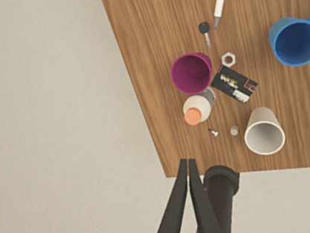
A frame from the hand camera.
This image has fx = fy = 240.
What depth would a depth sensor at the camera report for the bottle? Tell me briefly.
I'd estimate 44.2 cm.
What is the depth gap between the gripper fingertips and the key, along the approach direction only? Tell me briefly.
It's 35.6 cm.
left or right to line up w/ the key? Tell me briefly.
I'd say right.
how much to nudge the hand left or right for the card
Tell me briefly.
Should be 10.3 cm to the right.
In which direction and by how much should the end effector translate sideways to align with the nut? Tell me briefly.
Around 8.5 cm to the right.
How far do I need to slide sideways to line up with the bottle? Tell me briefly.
It's 2.5 cm to the right.
